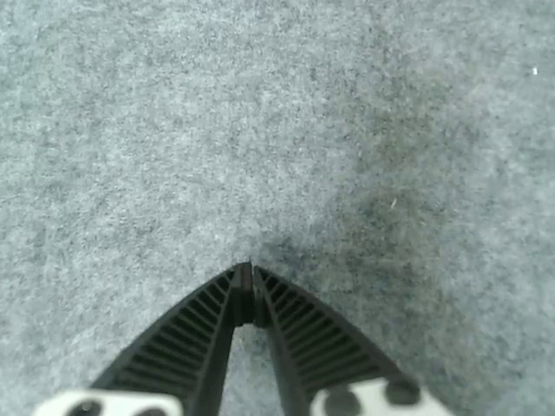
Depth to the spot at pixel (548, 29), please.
17.6 cm.
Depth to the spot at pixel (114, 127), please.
16.9 cm.
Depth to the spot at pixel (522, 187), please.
15.8 cm.
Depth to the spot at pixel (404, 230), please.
15.5 cm.
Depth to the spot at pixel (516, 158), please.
16.1 cm.
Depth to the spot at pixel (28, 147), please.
16.8 cm.
